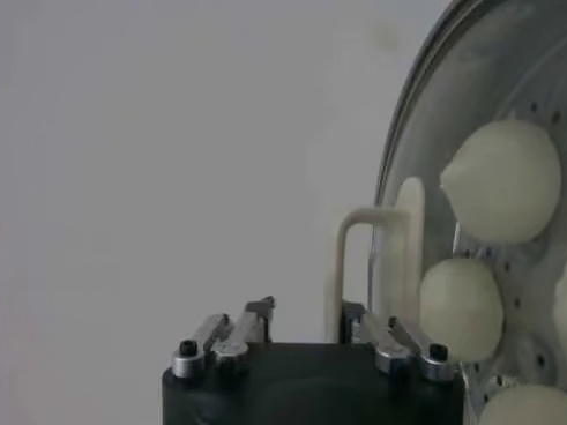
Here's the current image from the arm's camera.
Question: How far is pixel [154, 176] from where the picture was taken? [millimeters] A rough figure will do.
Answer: 508

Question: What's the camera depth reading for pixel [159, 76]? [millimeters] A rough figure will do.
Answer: 517

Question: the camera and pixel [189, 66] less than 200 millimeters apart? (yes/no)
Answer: no

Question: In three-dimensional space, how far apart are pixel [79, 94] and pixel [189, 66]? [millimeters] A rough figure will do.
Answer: 156

